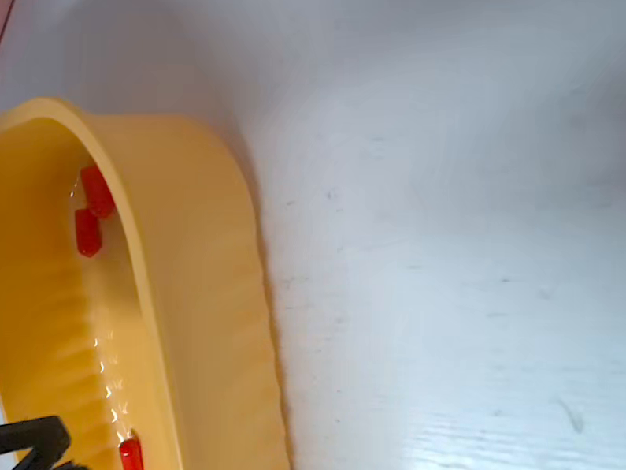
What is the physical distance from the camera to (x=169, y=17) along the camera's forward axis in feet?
0.694

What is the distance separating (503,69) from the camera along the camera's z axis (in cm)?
15.2

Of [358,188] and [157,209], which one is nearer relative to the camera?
[157,209]

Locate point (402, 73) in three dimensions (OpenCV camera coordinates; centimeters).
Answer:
(2.1, -3.9, 16.5)

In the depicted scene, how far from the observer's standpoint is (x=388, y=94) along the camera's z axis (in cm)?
16.8

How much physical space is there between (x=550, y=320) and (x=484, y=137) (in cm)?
4.6

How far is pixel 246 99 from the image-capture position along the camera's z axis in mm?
197

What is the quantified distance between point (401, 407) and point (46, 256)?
0.196 meters

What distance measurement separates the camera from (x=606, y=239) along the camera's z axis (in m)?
0.145

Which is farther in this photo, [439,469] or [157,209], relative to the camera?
[439,469]

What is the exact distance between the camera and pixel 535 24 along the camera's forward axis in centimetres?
14.7

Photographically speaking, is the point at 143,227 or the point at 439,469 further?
the point at 439,469

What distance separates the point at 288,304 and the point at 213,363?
1.70 inches

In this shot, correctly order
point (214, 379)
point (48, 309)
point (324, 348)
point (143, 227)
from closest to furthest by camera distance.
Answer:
point (143, 227) → point (214, 379) → point (324, 348) → point (48, 309)

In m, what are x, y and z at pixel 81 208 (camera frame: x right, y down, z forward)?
(-0.123, -0.015, 0.267)

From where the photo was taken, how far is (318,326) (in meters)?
0.195

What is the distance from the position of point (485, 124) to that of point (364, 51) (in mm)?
39

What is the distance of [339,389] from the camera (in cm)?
19.5

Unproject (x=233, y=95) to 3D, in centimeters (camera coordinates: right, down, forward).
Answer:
(-3.1, -4.6, 20.0)

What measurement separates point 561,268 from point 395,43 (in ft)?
0.226

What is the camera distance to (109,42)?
23.6cm

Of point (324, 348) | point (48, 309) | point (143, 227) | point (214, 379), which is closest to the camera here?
point (143, 227)

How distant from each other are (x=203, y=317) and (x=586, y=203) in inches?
3.90
